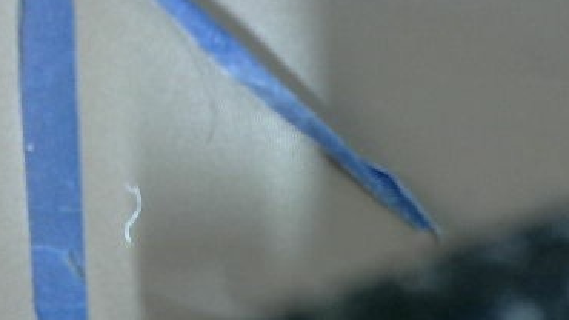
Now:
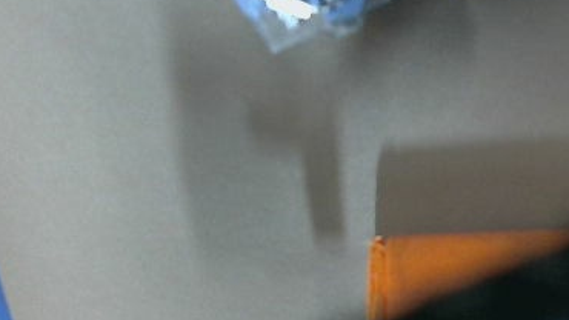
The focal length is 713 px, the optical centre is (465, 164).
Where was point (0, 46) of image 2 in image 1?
out of view
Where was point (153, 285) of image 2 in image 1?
out of view
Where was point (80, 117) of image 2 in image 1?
out of view
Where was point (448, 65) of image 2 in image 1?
out of view
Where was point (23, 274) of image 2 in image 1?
out of view
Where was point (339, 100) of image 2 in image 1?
out of view
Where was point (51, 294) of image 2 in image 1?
out of view
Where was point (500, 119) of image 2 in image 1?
out of view
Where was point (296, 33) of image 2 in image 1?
out of view
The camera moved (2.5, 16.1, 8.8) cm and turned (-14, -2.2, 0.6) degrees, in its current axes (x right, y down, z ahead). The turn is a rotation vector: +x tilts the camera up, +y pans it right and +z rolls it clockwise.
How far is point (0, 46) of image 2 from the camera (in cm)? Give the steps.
Same point in image 1: out of view, so can't triangulate
Depth by eye ~ 14.4 cm
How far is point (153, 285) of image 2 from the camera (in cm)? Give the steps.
Same point in image 1: out of view, so can't triangulate
Depth by eye ~ 17.6 cm
